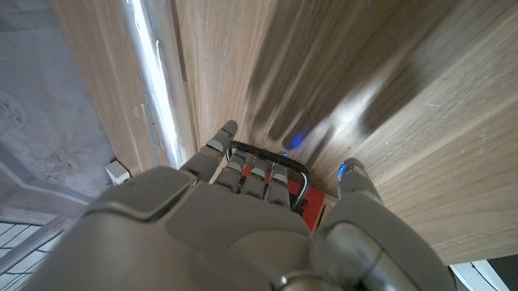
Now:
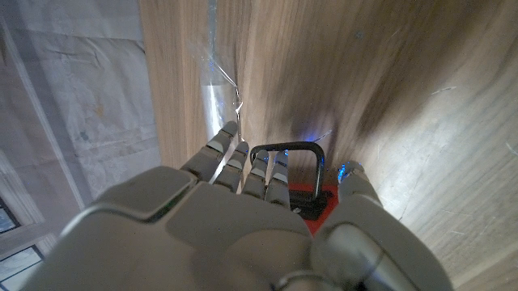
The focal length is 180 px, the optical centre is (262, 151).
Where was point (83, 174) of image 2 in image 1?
out of view
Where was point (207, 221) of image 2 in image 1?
on the gripper
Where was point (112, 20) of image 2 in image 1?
out of view
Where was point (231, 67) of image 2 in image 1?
out of view
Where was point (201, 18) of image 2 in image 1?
out of view
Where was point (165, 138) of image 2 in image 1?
[64, 12]
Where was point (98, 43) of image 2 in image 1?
out of view
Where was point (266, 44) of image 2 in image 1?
out of view
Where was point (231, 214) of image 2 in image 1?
on the gripper
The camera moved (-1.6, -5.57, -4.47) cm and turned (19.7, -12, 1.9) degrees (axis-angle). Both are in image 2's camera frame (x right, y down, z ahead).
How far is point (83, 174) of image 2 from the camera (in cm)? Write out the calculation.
Match in image 1: out of view, so can't triangulate
Depth by eye ≈ 43.3 cm
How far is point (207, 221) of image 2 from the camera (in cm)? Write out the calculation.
Match in image 1: it moves with the camera, so can't triangulate
Depth by eye ≈ 6.2 cm
